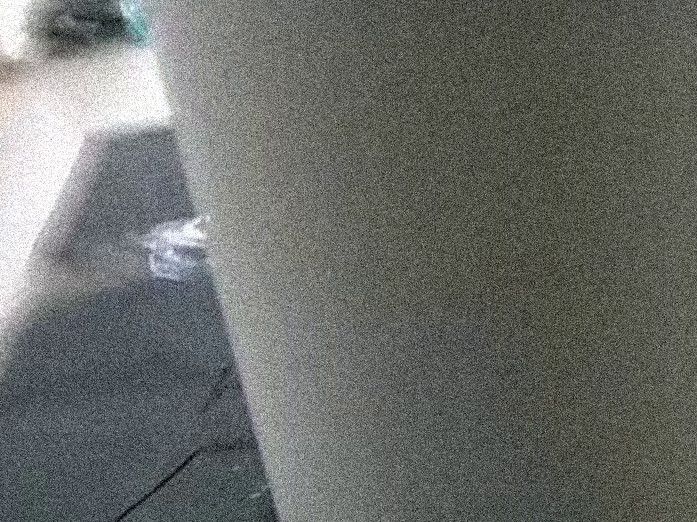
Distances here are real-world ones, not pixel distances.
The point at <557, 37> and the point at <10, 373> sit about 51cm from each other.
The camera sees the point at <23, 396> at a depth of 49cm.
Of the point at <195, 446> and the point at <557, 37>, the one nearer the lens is the point at <557, 37>.
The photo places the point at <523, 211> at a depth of 5cm.
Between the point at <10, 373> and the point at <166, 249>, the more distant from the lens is the point at <166, 249>.
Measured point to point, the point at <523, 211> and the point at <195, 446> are 4cm apart.
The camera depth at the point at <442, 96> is 5cm.
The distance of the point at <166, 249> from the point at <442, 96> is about 58cm.
